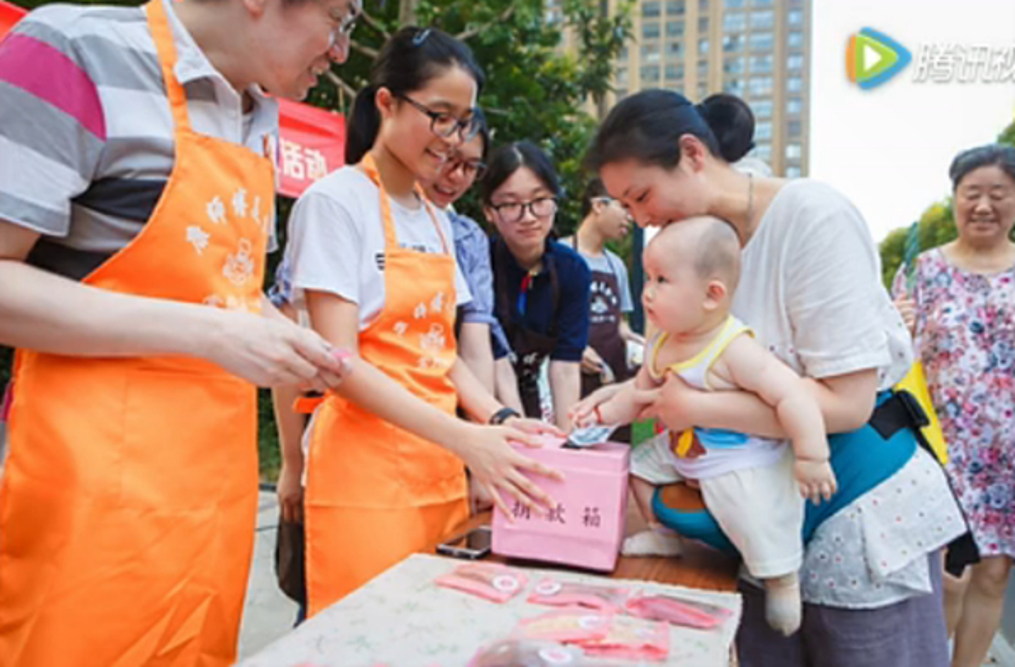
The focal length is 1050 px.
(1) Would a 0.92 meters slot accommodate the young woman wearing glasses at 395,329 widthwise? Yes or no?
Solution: Yes
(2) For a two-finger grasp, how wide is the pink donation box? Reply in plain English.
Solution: The width of the pink donation box is 0.20 meters.
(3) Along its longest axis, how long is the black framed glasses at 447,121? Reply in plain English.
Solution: The object referred to as the black framed glasses at 447,121 is roughly 0.14 meters long.
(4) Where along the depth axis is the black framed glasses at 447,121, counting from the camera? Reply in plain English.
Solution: The depth at the black framed glasses at 447,121 is 1.63 meters.
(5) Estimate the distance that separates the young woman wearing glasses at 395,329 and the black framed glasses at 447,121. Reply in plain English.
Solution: From the young woman wearing glasses at 395,329 to the black framed glasses at 447,121 it is 0.34 meters.
